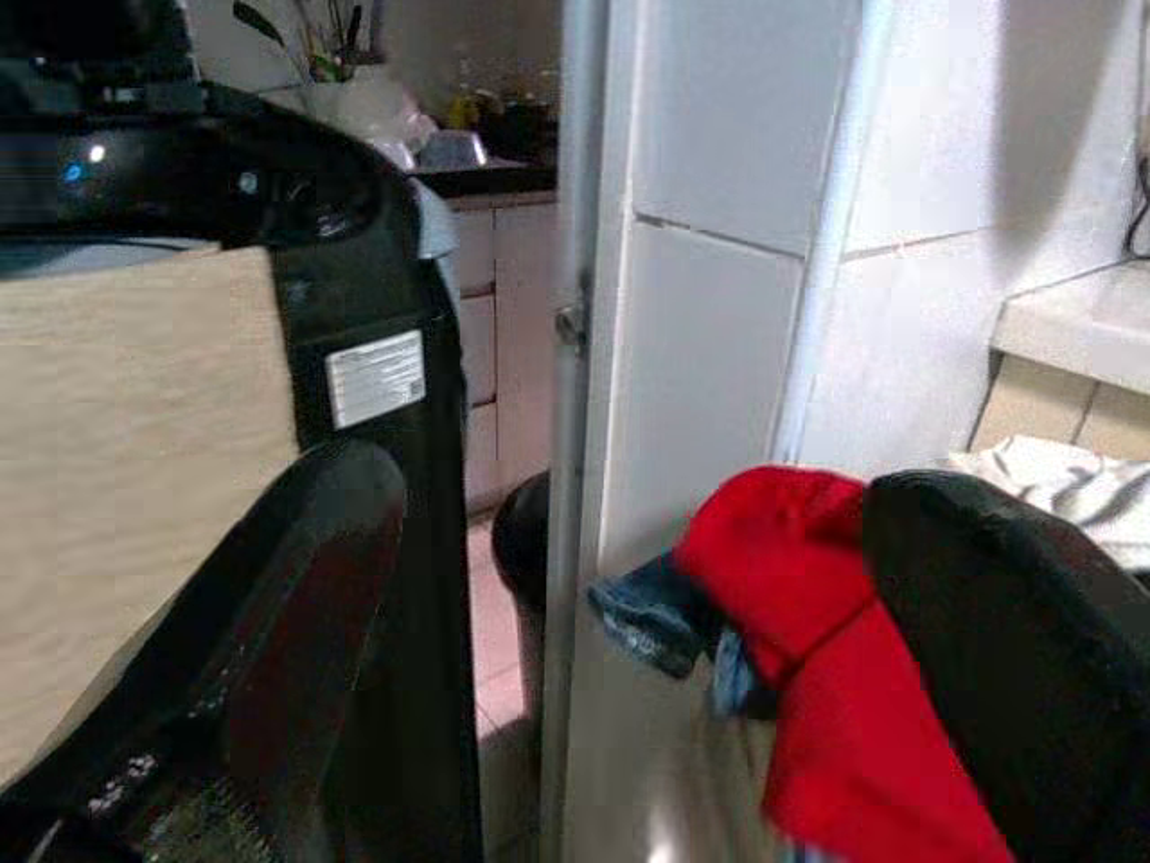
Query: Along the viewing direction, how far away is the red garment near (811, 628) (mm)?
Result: 238 mm.
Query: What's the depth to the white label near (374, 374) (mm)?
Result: 405 mm.
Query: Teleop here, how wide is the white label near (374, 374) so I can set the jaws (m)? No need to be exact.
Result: 0.04 m.
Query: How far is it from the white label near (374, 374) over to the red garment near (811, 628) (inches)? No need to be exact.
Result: 11 in.
